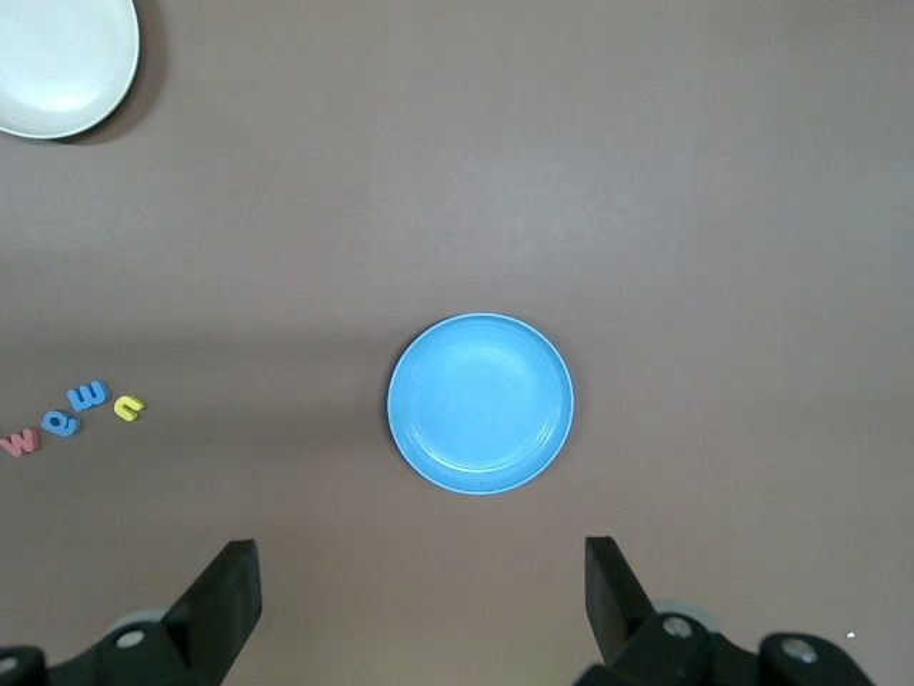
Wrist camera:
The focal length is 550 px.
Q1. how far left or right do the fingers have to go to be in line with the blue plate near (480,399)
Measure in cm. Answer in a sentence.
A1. With respect to the gripper tips, the lateral displacement of the blue plate near (480,399) is 3.7 centimeters to the right.

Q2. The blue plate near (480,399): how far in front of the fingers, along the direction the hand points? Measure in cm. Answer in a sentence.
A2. The gripper's remaining advance to be level with the blue plate near (480,399) is 43.5 centimeters.

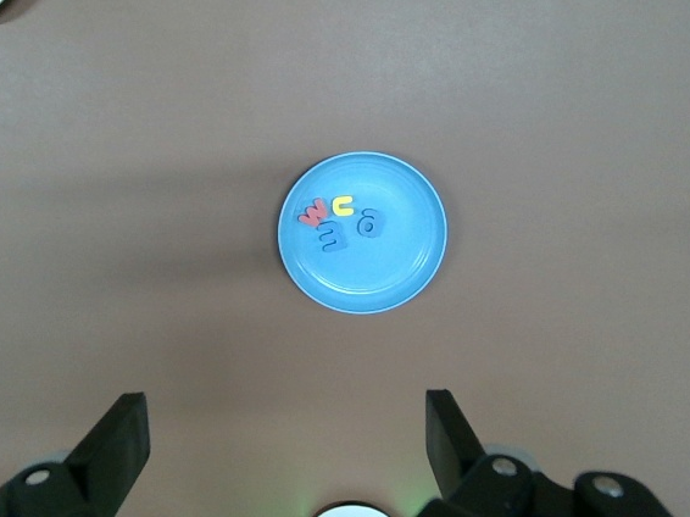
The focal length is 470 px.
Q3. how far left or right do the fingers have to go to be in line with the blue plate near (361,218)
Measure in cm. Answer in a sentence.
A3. With respect to the gripper tips, the lateral displacement of the blue plate near (361,218) is 6.4 centimeters to the right.

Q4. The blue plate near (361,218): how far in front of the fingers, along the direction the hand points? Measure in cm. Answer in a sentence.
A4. The gripper's remaining advance to be level with the blue plate near (361,218) is 40.7 centimeters.

